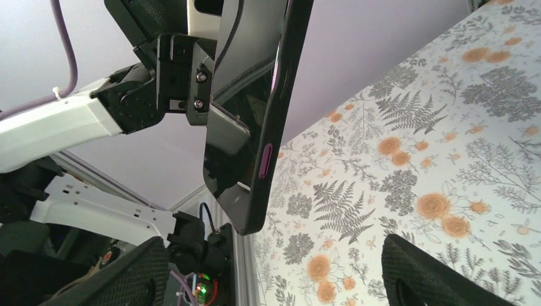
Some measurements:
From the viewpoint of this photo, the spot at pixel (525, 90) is 0.410 m away.
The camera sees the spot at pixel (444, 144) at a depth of 0.435 m.
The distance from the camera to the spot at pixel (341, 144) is 0.584 m.
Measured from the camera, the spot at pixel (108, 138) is 0.701 m away.
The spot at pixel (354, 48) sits 0.654 m from the camera.
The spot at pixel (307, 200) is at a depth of 0.545 m.
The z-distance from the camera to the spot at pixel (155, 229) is 0.453 m.
